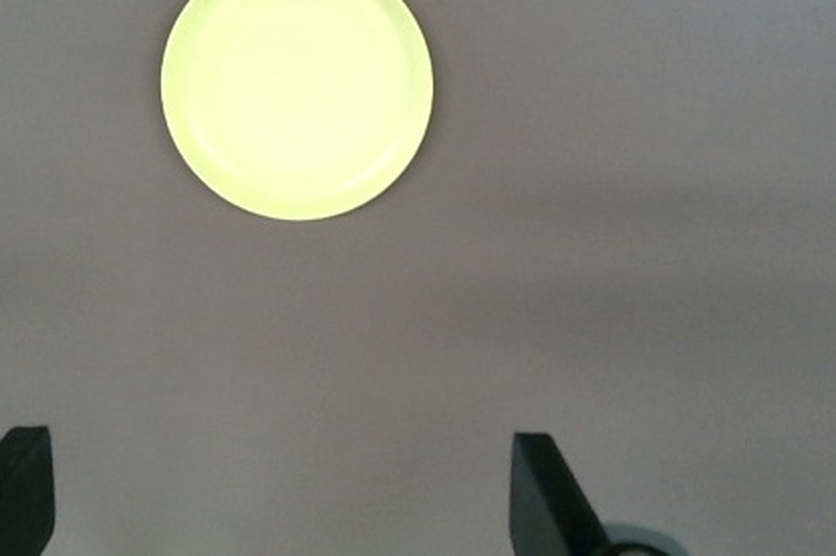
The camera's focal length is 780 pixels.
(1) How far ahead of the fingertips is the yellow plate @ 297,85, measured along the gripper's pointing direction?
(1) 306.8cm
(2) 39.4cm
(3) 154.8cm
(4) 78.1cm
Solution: 2
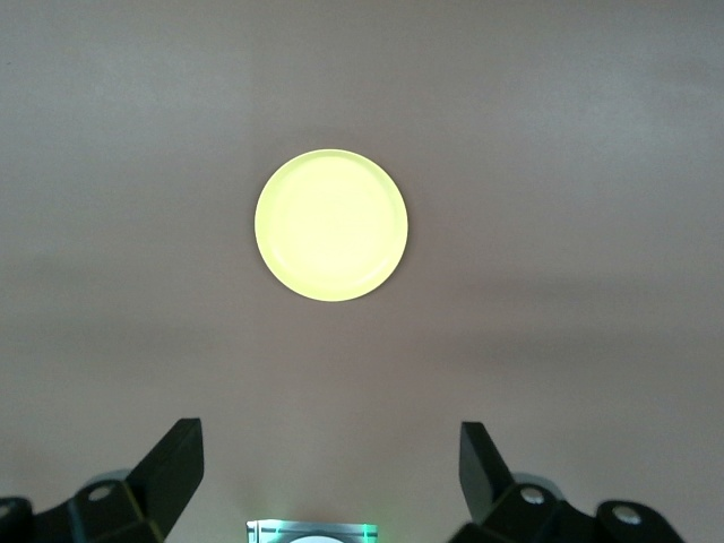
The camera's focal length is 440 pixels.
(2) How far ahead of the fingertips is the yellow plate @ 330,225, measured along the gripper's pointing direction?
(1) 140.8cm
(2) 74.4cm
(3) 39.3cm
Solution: 3
